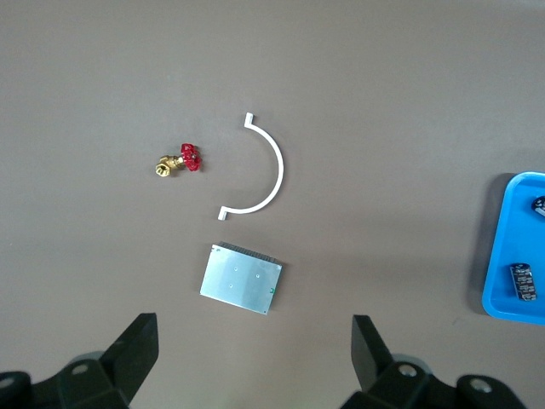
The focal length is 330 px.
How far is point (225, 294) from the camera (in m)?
0.60
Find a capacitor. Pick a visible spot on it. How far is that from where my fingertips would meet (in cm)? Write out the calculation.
Where the fingertips would meet: at (254, 332), depth: about 16.4 cm
Capacitor: at (524, 281), depth: about 57.6 cm
Forward = object depth - fingertip depth = 57.6 - 16.4 = 41.2 cm
Right of the fingertips: about 44.9 cm
Down from the fingertips: about 6.7 cm
Distance = sqrt(forward^2 + right^2 + down^2) = sqrt(41.2^2 + 44.9^2 + 6.7^2) = 61.3 cm
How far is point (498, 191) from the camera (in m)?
0.59
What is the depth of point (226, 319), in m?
0.65
